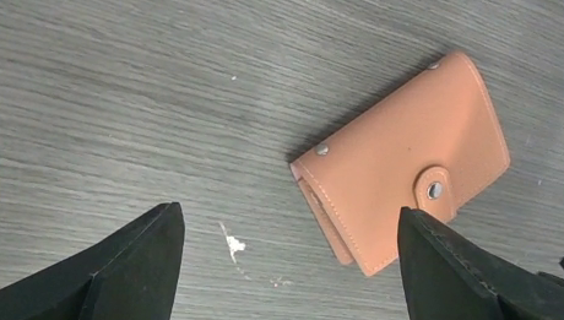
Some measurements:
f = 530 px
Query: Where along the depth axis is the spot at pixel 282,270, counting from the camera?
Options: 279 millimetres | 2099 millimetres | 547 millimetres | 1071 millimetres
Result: 279 millimetres
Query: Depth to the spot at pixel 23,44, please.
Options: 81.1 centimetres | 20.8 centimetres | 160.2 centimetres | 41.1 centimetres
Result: 20.8 centimetres
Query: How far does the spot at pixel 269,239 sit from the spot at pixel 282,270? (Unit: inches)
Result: 0.8 inches
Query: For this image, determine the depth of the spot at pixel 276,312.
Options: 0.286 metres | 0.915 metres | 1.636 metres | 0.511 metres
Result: 0.286 metres
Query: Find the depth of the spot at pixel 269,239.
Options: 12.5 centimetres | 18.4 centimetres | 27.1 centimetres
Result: 27.1 centimetres
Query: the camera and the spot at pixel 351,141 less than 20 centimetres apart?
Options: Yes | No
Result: No
